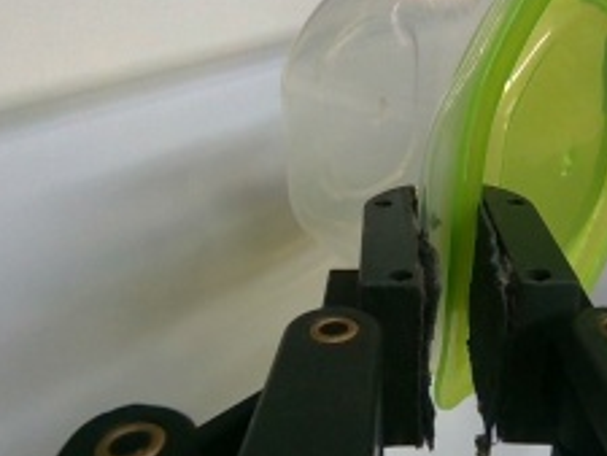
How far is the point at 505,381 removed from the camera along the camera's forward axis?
0.076 meters

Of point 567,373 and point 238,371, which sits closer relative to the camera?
point 567,373

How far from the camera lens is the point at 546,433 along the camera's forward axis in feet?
0.252

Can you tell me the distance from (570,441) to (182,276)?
143 millimetres

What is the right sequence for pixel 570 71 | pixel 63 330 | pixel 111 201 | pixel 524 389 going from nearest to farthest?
pixel 524 389
pixel 570 71
pixel 63 330
pixel 111 201

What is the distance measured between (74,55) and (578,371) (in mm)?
201

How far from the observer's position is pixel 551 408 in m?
0.075

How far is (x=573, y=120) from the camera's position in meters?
0.144

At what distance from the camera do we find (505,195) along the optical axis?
99 mm

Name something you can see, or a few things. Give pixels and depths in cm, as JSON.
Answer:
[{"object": "tub", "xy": [451, 114], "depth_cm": 9.6}]

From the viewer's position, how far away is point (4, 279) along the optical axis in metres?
0.177

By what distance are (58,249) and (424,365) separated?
139 millimetres

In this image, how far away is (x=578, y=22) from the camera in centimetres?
13.0

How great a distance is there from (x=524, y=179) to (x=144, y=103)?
147 millimetres

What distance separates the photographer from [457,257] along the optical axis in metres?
0.101

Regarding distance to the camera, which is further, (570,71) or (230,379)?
(230,379)

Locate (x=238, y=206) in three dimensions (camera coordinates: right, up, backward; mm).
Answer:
(-22, 8, -216)

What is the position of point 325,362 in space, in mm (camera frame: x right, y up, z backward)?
(3, -15, -66)
